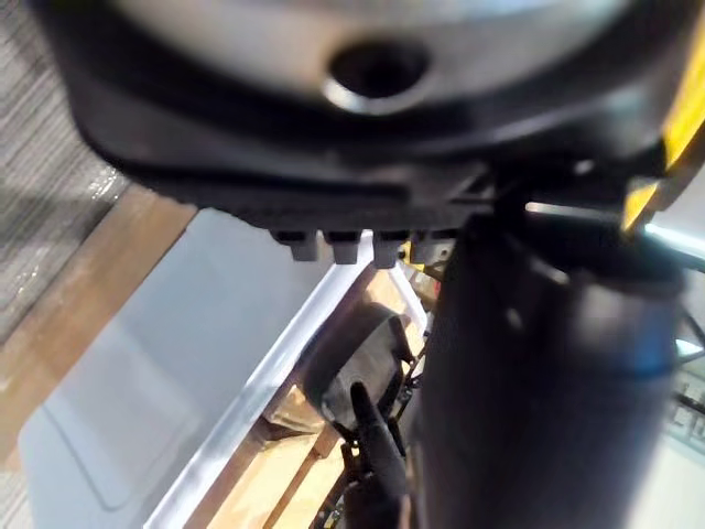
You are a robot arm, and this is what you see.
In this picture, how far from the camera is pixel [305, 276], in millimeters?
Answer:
Around 350 millimeters.
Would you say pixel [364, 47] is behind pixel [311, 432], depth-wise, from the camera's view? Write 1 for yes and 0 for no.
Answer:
0
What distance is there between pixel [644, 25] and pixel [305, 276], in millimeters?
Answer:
Around 329 millimeters.
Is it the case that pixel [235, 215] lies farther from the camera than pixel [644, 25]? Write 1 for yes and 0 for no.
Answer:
1
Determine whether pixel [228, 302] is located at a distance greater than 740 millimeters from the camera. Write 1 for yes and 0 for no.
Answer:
0
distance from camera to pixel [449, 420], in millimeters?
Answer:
Around 62 millimeters.
